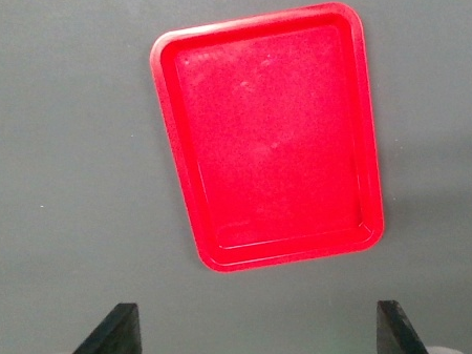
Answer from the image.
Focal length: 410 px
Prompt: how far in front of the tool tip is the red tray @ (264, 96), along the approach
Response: Approx. 39.2 cm.

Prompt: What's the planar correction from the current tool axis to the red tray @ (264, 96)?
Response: Left by 1.8 cm, up by 13.3 cm.

